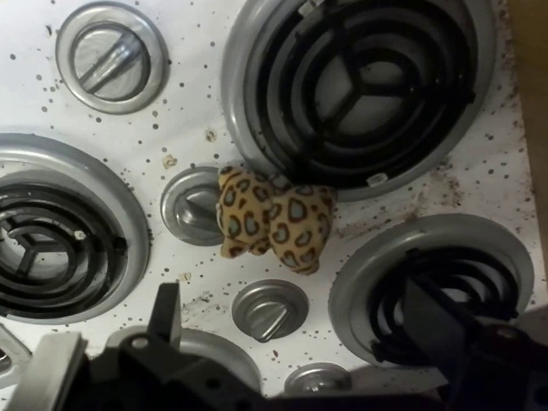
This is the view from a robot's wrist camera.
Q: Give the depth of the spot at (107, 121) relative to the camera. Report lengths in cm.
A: 21.8 centimeters
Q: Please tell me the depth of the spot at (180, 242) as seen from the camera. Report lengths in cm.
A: 26.7 centimeters
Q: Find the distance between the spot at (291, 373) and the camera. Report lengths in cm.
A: 35.1 centimeters
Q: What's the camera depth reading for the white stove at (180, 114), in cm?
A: 22.3 centimeters
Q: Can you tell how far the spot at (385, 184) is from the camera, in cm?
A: 23.9 centimeters
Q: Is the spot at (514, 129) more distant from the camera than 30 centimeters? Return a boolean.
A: false
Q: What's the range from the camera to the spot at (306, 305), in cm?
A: 30.1 centimeters
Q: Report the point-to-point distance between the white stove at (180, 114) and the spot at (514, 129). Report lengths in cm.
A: 18.2 centimeters
